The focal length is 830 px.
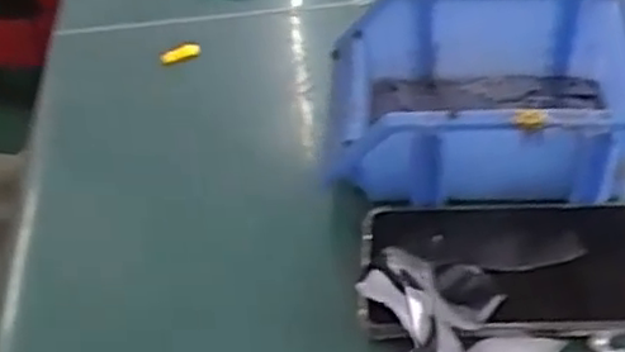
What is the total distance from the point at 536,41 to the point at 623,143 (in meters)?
0.121

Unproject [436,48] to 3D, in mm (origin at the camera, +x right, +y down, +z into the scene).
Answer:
(80, -82, 531)

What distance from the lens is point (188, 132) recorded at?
0.563 metres

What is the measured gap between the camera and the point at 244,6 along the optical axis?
62.4 centimetres

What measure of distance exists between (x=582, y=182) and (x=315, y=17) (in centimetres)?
25.3

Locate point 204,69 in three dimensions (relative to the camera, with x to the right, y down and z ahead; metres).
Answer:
(-0.075, -0.075, 0.582)

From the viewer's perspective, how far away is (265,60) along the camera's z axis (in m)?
0.569

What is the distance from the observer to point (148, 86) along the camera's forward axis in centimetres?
58.1

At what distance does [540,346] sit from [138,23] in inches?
14.71

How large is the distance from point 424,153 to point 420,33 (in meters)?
0.118

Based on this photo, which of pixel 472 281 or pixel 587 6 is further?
pixel 587 6

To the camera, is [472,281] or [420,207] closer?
[472,281]

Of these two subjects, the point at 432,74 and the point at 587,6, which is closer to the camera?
the point at 587,6

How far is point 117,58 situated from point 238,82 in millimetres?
97

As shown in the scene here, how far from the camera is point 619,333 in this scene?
1.318 ft

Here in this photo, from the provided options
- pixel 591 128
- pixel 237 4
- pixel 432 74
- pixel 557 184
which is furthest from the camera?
pixel 237 4

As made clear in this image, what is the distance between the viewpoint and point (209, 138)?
21.91 inches

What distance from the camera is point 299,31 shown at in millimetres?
602

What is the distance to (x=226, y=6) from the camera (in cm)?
62.9

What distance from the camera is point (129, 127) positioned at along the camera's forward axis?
57.4 cm

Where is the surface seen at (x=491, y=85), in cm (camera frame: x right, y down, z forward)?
(11.4, -5.8, 52.4)

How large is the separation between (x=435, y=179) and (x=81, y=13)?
13.00 inches

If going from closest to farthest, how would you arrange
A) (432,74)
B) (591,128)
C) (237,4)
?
(591,128) < (432,74) < (237,4)
